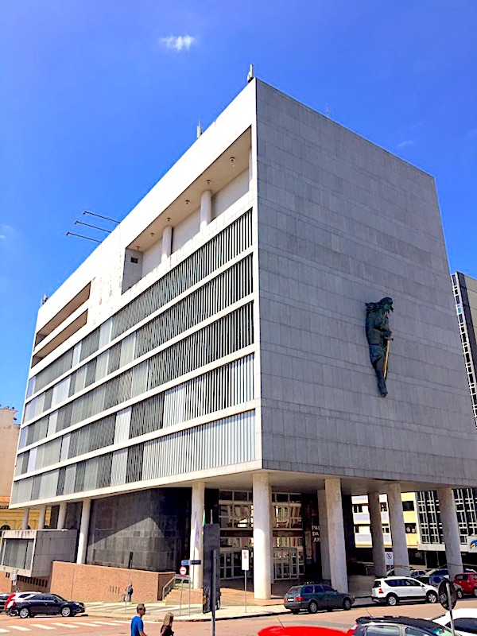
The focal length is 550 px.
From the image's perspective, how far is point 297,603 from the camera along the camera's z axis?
27.8m

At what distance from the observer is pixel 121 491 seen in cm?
4859

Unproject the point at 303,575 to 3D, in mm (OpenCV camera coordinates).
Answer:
(5701, 22631, 48188)

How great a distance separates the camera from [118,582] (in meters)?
44.4

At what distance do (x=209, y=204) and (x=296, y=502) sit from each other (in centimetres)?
2776

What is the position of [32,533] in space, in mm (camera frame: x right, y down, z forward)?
(-21919, 23021, 58406)

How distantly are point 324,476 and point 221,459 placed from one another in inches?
285

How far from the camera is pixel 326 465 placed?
35.3 meters

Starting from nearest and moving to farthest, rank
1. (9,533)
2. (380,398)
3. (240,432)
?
(240,432) → (380,398) → (9,533)

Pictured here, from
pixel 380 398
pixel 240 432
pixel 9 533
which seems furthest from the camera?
pixel 9 533

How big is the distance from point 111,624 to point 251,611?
727 cm

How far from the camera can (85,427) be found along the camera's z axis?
58219 mm

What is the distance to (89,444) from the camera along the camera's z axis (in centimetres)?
5603

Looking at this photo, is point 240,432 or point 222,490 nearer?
point 240,432

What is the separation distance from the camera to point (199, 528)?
38.4 m

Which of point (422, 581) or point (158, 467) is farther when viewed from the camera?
point (158, 467)

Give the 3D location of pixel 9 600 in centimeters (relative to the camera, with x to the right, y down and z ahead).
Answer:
(-1548, 1914, 3709)

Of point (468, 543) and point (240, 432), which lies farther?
point (468, 543)

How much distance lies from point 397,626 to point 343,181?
37499 millimetres

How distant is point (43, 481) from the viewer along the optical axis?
66.8 metres

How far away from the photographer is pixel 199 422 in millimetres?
38344

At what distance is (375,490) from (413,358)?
1226 centimetres

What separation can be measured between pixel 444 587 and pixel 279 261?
2703 cm
